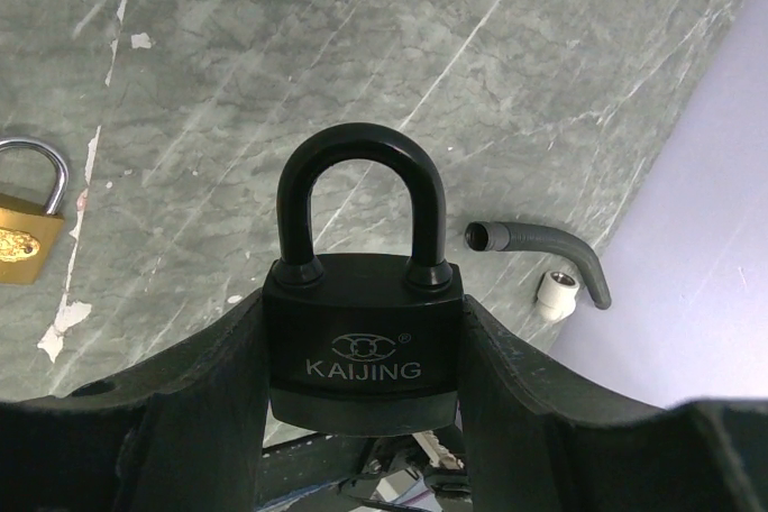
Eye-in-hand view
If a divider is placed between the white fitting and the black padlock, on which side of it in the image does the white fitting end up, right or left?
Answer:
Right
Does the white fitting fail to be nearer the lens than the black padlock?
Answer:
Yes
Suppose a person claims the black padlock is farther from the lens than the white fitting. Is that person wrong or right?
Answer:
Wrong
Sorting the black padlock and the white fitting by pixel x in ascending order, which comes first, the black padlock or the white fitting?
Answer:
The black padlock
